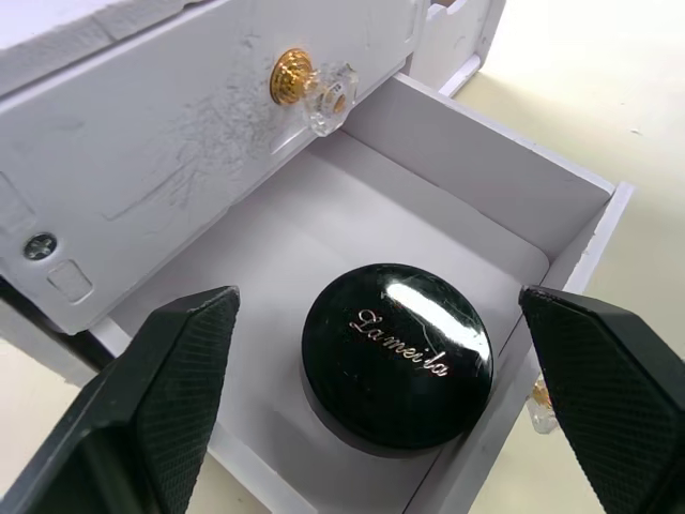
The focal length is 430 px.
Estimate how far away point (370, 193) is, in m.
0.18
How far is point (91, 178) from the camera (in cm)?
7.5
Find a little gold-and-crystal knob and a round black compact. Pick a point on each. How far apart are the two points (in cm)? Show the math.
Little gold-and-crystal knob: at (324, 91), depth ≈ 10.1 cm
Round black compact: at (398, 352), depth ≈ 8.8 cm
Offset across the image ≈ 6.1 cm
Depth offset = 10.1 − 8.8 = 1.3 cm
Straight-line distance = √(offset across the image² + depth offset²) = √(6.1² + 1.3²) = 6.2 cm
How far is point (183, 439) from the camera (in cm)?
6.5
